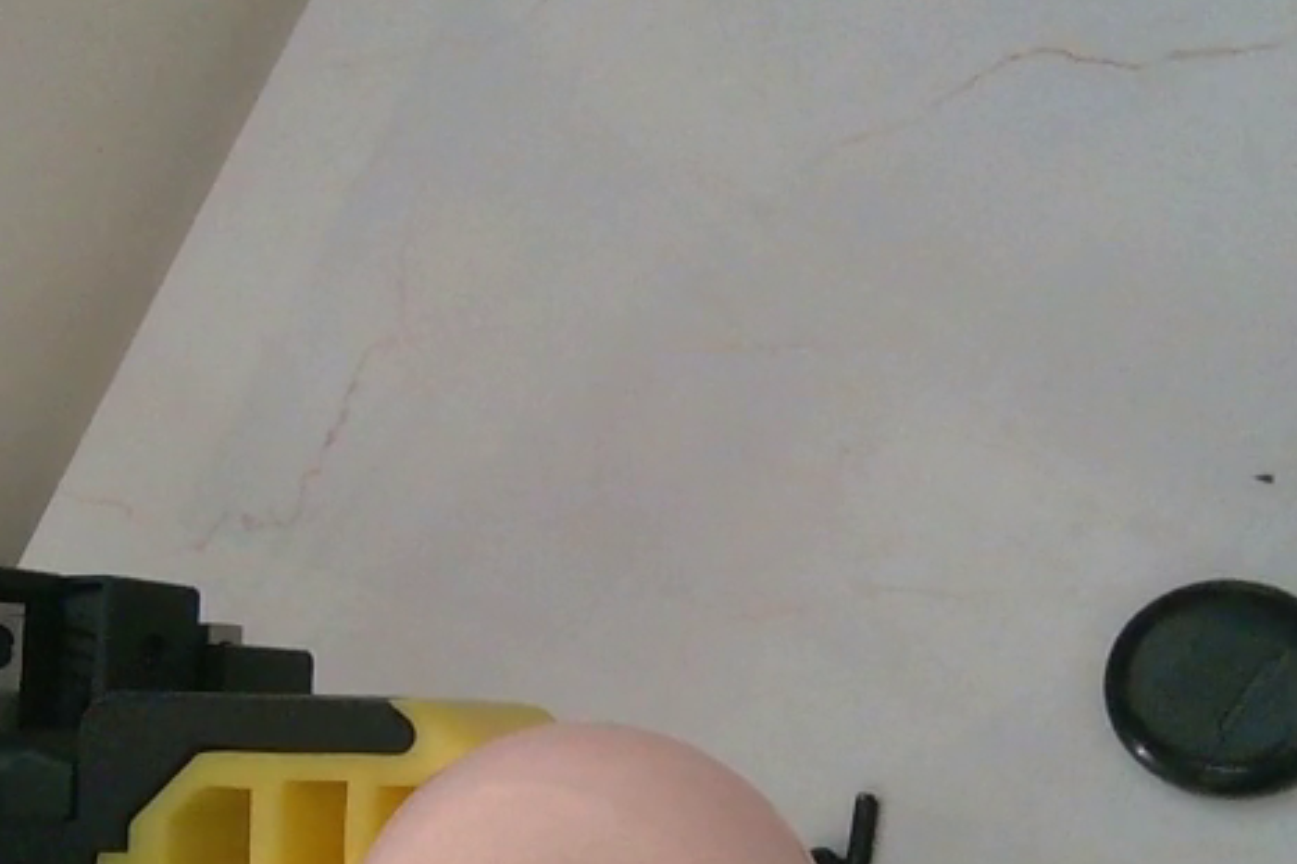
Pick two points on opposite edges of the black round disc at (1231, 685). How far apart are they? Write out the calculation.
True span: about 4.7 cm
Opposite edges: (1231, 582), (1231, 795)
Span in pixels = 795 - 582 = 213 px
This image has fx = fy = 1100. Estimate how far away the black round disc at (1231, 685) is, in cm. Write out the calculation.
Distance = focal length * true span / span in pixels = 1100 * 4.7 / 213 = 24.3 cm
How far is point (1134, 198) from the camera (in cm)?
29.4
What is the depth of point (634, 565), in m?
0.362
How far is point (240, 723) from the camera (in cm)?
12.6
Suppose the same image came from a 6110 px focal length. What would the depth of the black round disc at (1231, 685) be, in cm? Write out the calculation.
Distance = focal length * true span / span in pixels = 6110 * 4.7 / 213 = 134.8 cm
